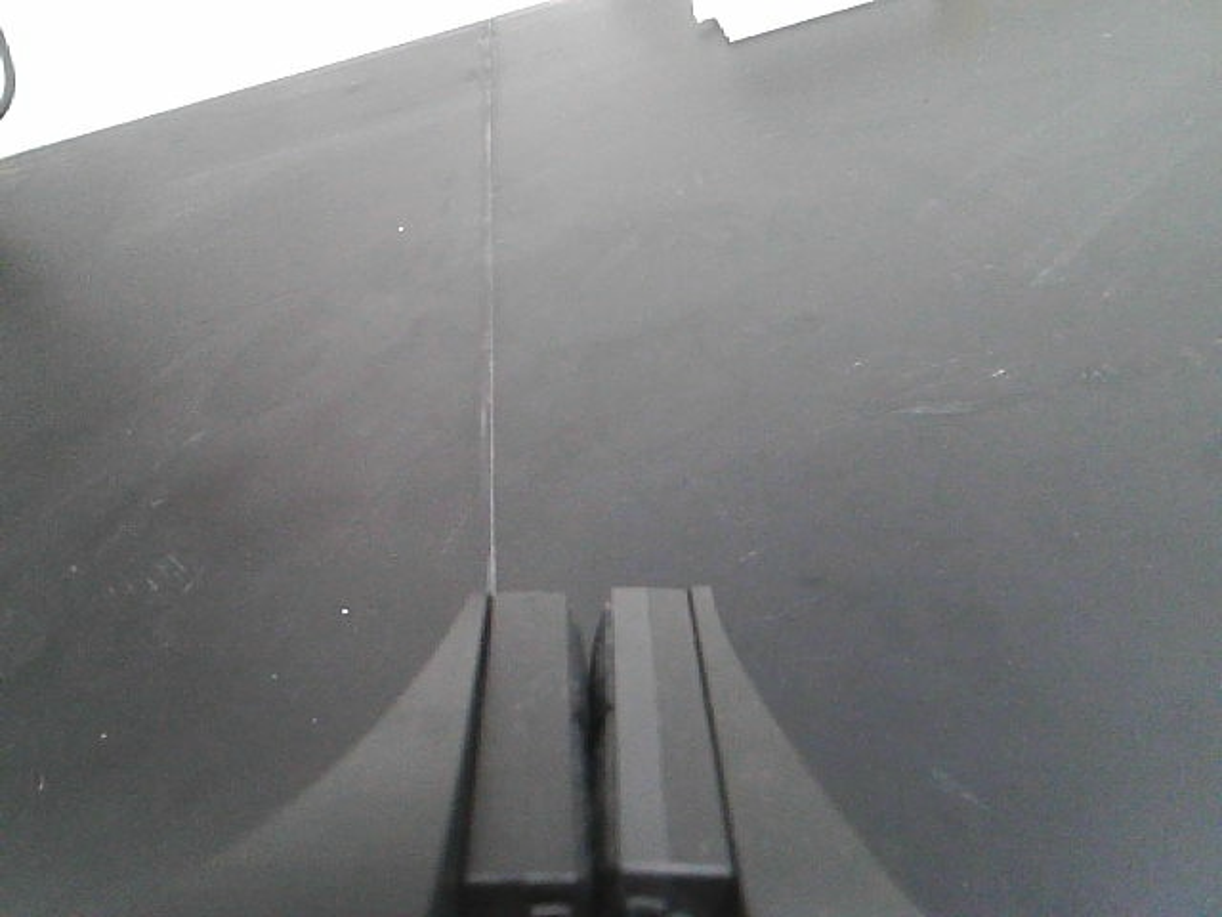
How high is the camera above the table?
8.6 inches
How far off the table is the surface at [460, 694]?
5.7 inches
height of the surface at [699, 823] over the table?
5.7 inches
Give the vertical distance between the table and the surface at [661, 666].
5.4 inches
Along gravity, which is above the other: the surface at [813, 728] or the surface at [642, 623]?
The surface at [642, 623]
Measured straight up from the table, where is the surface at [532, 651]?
5.5 inches
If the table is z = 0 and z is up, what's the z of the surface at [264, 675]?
0.0 inches
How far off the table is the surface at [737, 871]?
5.8 inches
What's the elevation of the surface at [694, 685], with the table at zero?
5.4 inches
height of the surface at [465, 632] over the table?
5.5 inches
